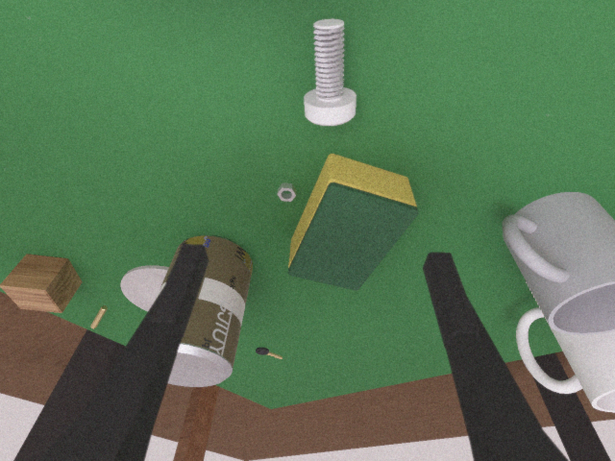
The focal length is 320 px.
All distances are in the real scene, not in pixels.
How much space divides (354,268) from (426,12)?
17.2cm

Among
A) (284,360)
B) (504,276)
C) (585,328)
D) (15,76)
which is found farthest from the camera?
(284,360)

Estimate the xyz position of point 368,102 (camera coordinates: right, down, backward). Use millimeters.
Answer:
(39, -81, -205)

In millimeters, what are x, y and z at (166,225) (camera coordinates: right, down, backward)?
(-126, -5, -290)

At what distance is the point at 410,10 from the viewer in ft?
0.56

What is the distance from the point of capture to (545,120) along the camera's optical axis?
0.21m

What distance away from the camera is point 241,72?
19.5 centimetres

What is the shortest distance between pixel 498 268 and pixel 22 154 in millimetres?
416

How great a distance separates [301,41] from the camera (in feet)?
0.60

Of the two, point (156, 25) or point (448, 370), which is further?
point (448, 370)

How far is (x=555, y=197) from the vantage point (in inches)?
9.75

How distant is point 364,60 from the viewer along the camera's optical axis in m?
0.19

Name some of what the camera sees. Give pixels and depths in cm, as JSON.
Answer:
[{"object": "block", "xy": [42, 283], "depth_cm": 30.5}, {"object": "sponge", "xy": [350, 223], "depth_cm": 22.4}, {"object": "can", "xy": [213, 314], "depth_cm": 24.3}, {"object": "mug", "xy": [578, 256], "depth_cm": 21.3}, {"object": "bolt", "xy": [330, 78], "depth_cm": 17.4}, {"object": "nut", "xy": [284, 195], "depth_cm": 25.7}]

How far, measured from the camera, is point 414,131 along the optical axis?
0.714 ft

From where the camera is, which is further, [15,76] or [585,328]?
[585,328]

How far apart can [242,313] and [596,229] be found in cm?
26.8

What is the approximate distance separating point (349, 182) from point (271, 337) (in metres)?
0.29

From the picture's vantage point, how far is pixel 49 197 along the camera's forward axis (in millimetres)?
272
